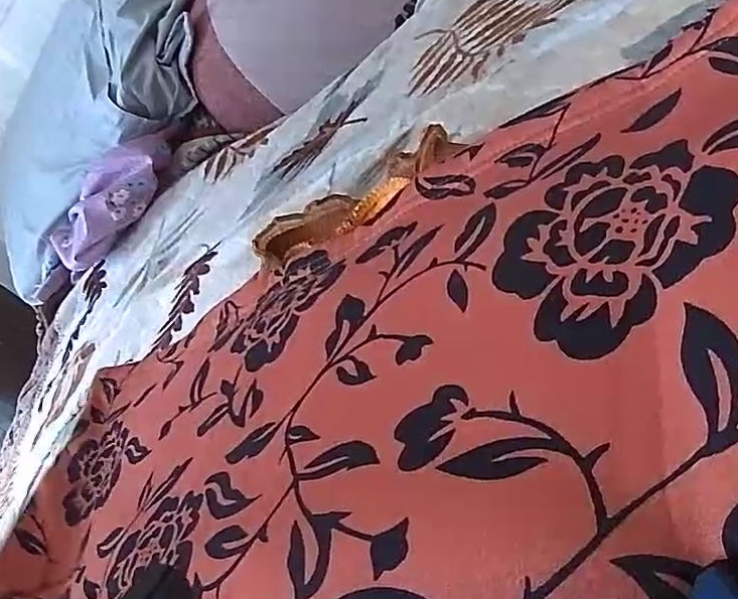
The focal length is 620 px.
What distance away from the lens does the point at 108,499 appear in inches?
12.40

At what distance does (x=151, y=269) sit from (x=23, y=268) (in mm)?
468

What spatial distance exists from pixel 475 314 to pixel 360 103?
0.358 m

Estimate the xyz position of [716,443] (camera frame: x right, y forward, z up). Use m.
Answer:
(0.065, 0.100, -0.026)

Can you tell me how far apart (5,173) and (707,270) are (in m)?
1.231

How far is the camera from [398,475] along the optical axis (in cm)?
15.4

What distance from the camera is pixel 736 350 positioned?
0.353 ft

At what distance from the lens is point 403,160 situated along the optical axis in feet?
1.045

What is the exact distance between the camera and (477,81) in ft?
1.161

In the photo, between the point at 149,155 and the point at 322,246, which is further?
the point at 149,155

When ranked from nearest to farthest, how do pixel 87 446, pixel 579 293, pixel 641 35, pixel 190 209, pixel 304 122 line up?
pixel 579 293 → pixel 641 35 → pixel 87 446 → pixel 304 122 → pixel 190 209

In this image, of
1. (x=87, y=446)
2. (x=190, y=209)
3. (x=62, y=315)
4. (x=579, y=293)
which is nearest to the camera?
(x=579, y=293)

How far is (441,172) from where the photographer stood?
262 mm

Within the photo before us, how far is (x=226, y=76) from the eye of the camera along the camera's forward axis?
0.707 meters

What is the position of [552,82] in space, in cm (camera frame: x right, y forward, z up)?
(9.0, 29.4, 11.3)

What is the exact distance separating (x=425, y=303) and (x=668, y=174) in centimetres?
8.7

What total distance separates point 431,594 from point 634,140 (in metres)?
0.148

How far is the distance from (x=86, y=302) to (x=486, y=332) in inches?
31.25

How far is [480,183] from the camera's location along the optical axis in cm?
23.4

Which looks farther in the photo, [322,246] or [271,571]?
[322,246]

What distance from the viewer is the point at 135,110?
743 mm

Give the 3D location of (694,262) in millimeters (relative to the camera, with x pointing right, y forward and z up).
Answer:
(74, 129, 10)
